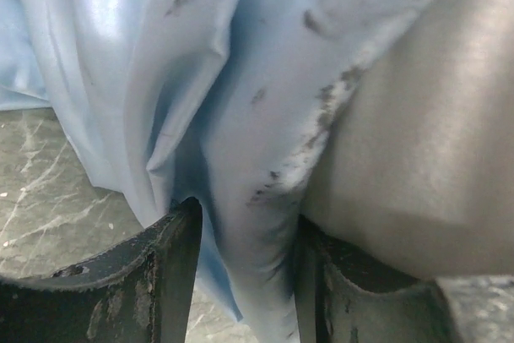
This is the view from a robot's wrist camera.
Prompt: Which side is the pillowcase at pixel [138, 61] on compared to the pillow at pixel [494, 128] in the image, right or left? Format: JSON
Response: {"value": "left"}

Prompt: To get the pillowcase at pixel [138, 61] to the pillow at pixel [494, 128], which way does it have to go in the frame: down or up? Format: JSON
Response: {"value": "down"}

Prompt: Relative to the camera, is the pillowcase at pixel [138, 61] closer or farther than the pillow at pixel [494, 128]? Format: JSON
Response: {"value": "farther"}

